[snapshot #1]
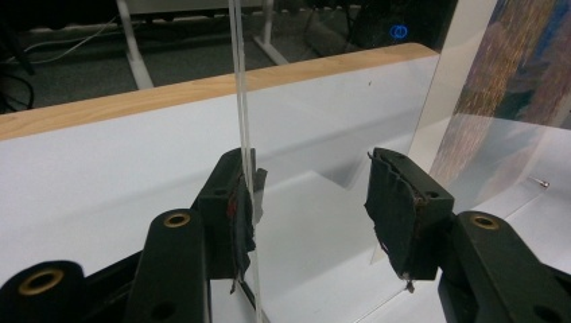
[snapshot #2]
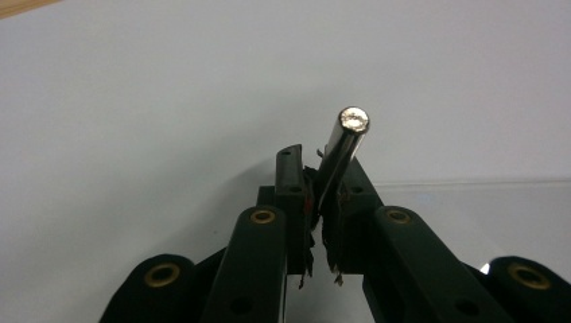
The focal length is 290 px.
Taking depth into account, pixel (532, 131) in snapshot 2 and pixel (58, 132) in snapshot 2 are 8.8 in apart.
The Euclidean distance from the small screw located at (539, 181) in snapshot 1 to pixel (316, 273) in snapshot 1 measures 11.2 in.
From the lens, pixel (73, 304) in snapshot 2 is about 3.9 in away.
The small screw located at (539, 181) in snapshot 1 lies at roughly 12.5 in from the camera.
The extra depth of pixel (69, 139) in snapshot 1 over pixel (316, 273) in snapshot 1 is 2.6 in.
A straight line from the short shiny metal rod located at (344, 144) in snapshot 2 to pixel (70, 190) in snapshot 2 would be 4.4 in long.
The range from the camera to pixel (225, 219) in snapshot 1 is 2.9 in.
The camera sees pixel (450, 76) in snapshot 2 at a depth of 6.2 in.
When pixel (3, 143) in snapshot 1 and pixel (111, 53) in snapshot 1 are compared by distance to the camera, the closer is pixel (3, 143) in snapshot 1.
